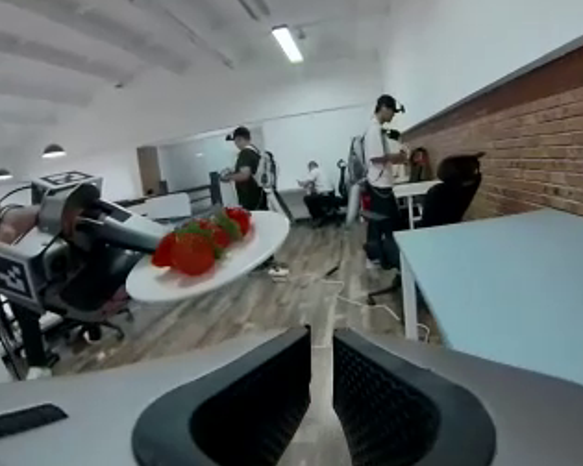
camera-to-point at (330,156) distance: 4.67 metres
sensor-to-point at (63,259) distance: 0.24 metres
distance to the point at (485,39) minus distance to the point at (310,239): -3.01 metres
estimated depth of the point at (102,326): 2.34 metres
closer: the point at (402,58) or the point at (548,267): the point at (548,267)
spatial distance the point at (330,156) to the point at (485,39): 3.67 metres
